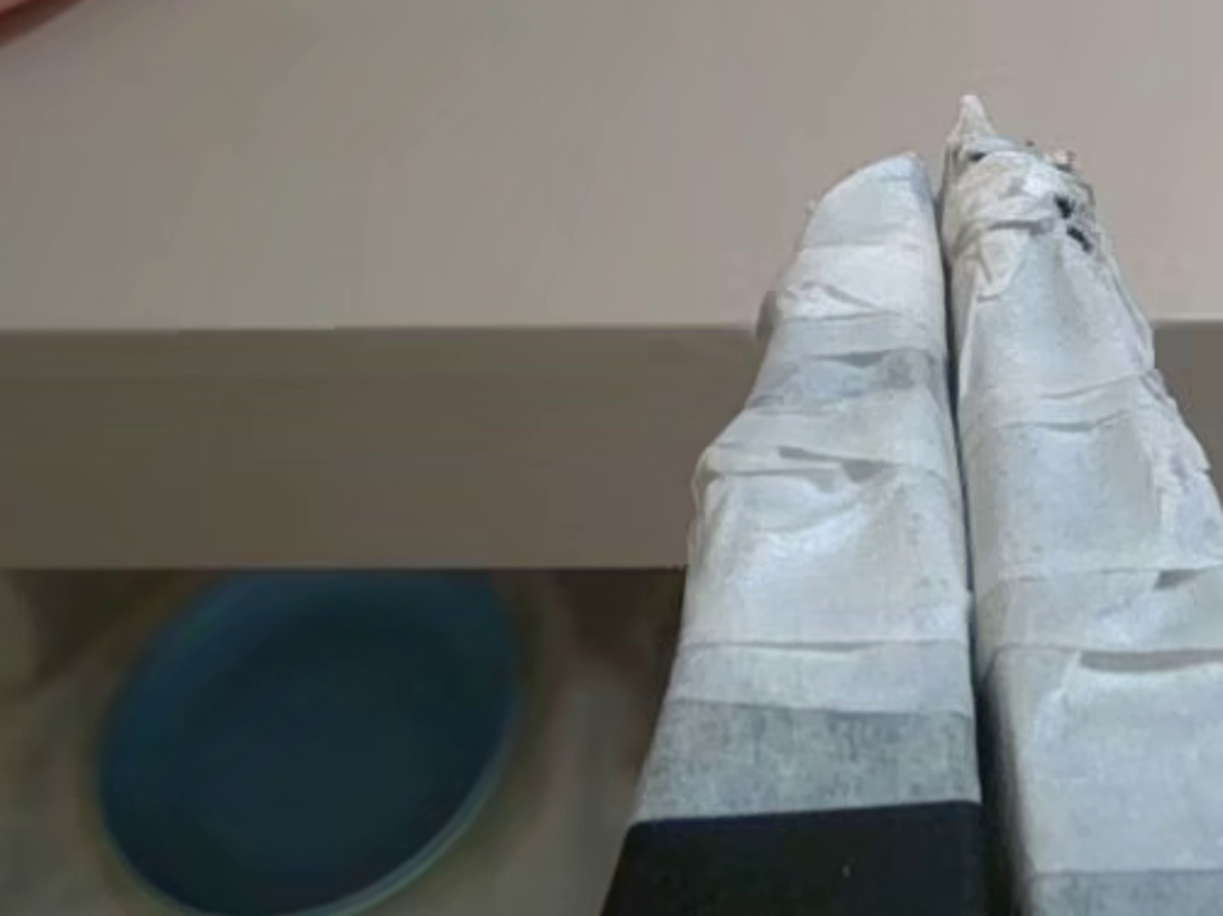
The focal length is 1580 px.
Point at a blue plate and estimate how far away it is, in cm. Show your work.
Pixel: (306, 743)
Edge pixels: (96, 749), (504, 749)
Size in the image = 504 - 96 = 408 px
Actual size ~ 18.4 cm
Depth = focal length * actual size / size in the image = 1580 * 18.4 / 408 = 71.3 cm
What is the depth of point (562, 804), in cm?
67.0
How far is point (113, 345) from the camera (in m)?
0.314
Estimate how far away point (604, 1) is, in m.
0.392
